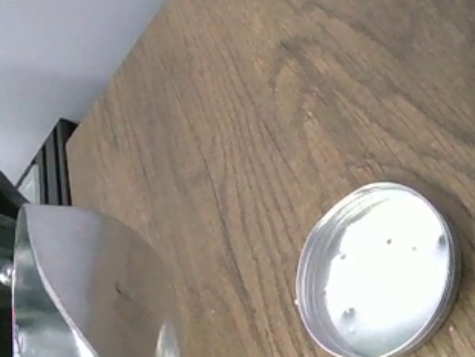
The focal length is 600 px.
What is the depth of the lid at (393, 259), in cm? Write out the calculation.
Real span ~ 8.6 cm
Edge pixels: (314, 338), (440, 213)
Span in pixels = sqrt((440 - 314)**2 + (338 - 213)**2) = 177 px
Depth = focal length * real span / span in pixels = 600 * 8.6 / 177 = 29.2 cm
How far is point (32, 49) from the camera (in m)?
0.670
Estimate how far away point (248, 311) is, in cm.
35.9
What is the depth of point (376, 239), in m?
0.296
